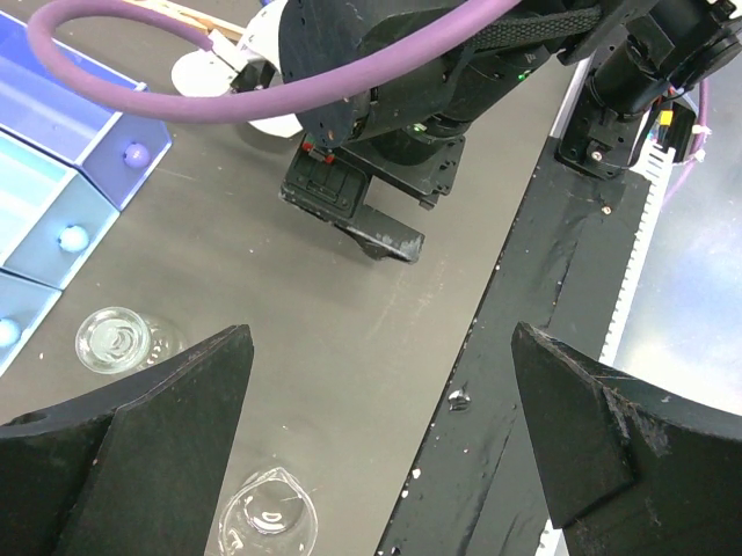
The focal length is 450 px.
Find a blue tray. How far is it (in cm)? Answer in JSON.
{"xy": [55, 217], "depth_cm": 29.2}
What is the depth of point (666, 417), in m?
0.073
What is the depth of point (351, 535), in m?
0.333
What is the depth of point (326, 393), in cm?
35.5
